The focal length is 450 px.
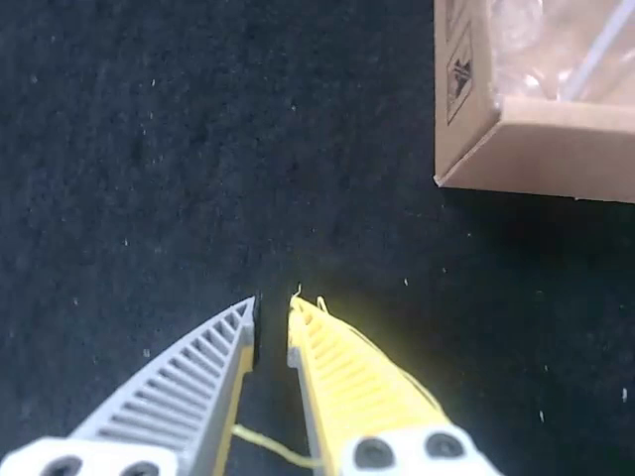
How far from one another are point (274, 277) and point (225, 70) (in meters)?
0.08

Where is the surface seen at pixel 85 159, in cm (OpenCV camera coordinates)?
(-7.9, -2.7, 16.2)

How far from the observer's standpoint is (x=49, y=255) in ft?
0.51

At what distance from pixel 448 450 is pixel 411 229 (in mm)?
90

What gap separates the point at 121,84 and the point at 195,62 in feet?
0.09

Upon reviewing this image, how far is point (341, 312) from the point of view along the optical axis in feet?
0.50

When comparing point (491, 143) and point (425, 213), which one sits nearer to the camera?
point (491, 143)

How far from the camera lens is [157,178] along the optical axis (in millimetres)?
160

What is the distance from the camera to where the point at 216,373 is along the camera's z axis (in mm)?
99

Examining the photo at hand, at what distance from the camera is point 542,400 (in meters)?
0.15

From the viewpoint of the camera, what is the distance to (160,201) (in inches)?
6.25

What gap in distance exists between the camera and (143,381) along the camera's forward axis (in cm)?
9.3

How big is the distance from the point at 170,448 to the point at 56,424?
3.49 inches

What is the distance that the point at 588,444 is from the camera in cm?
14.3

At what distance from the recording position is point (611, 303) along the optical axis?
15.3 centimetres

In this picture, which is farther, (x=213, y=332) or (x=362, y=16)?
(x=362, y=16)

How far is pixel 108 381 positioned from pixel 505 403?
0.13 metres

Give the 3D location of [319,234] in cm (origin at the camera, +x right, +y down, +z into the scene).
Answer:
(0.5, 0.0, 15.7)

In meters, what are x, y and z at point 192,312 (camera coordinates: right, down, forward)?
(-0.038, 0.026, 0.150)

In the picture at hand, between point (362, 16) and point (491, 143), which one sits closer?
point (491, 143)

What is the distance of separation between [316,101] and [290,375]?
98 mm
